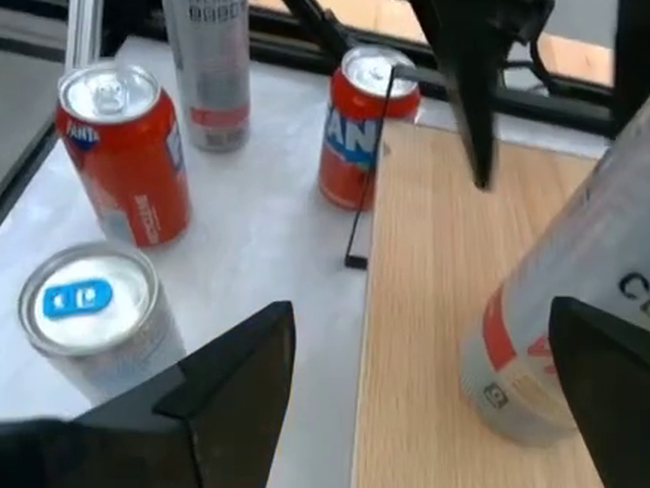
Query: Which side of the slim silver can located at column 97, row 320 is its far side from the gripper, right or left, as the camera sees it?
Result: left
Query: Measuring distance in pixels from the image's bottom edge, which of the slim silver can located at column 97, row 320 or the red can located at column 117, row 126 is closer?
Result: the slim silver can
